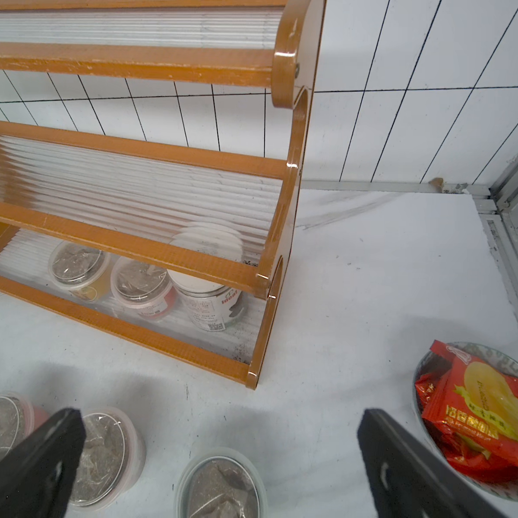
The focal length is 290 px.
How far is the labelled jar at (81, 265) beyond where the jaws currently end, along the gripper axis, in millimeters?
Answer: 264 mm.
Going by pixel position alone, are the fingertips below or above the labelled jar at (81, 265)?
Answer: Below.
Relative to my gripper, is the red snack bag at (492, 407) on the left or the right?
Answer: Right.
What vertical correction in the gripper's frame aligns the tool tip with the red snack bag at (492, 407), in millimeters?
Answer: 129 mm down.
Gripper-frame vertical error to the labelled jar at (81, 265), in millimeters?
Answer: 84 mm down.
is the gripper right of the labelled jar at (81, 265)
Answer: Yes.
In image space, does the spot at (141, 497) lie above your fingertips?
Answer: No.
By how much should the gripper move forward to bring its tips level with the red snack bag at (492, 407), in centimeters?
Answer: 10.8 cm.
